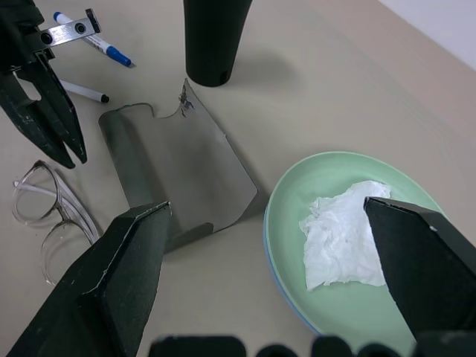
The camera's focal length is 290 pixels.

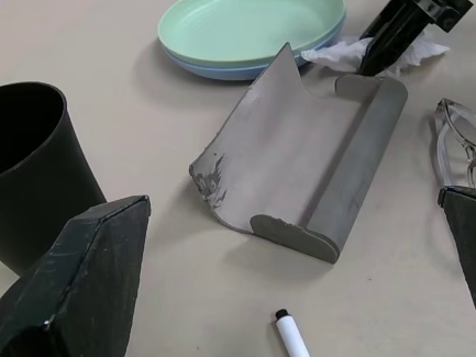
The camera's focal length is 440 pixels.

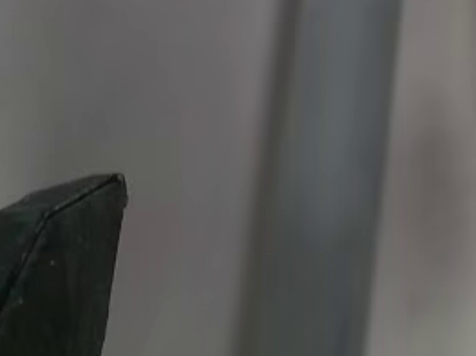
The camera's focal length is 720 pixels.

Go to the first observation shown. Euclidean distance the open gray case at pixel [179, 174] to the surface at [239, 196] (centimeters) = 6.4
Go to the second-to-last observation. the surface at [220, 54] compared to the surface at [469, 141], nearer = surface at [469, 141]
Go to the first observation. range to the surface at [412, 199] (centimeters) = 31.3
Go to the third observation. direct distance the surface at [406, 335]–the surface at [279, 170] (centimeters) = 4.8
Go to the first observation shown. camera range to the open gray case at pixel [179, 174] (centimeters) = 29.3
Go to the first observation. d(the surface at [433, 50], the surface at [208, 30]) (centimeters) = 46.8
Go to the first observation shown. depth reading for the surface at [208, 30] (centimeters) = 31.1
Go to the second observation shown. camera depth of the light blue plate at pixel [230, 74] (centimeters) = 38.0
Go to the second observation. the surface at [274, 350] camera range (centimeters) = 22.7
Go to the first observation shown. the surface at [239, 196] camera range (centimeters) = 28.5
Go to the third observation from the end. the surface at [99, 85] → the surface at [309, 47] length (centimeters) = 32.2
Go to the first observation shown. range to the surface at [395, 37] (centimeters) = 54.2
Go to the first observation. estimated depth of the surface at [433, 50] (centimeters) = 53.9
